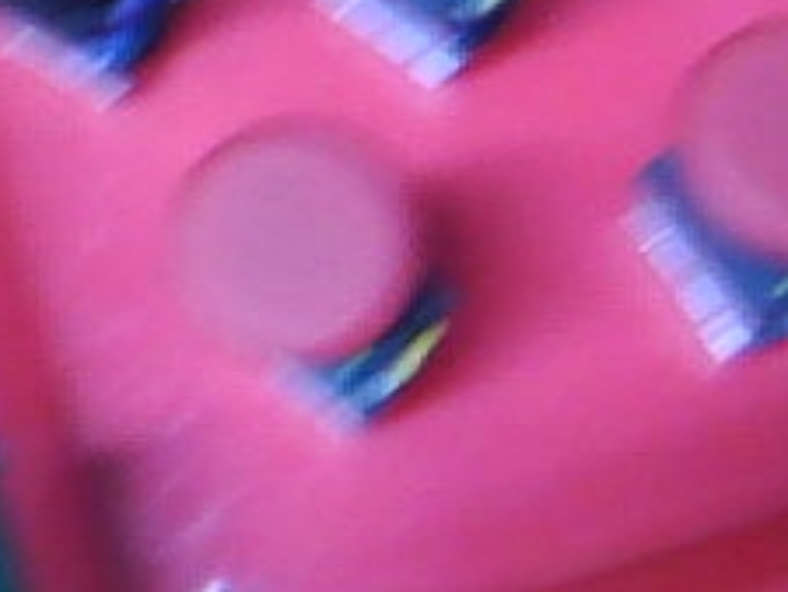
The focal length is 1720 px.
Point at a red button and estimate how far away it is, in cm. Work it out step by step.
Location: (295, 229)
Endpoints: (176, 239), (418, 239)
Span in the image = 418 − 176 = 242 px
True span ≈ 3.6 cm
Distance from the camera = focal length × true span / span in the image = 1720 × 3.6 / 242 = 25.6 cm
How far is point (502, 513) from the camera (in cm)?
31.2
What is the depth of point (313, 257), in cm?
25.5
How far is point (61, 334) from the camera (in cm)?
33.1
